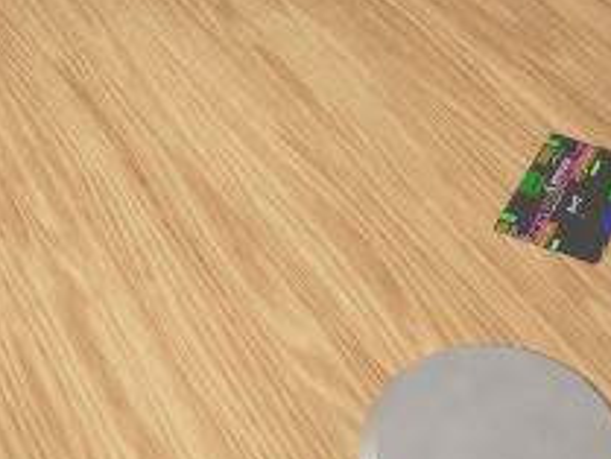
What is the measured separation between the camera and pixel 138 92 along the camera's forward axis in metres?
0.513

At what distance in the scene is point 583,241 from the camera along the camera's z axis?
40.7 centimetres

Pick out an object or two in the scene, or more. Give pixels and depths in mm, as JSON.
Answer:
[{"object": "card", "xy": [571, 197], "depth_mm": 430}]

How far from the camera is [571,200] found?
1.406 ft

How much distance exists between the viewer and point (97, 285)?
1.329 feet

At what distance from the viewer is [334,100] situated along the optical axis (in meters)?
0.499

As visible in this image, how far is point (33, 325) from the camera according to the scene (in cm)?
38.9
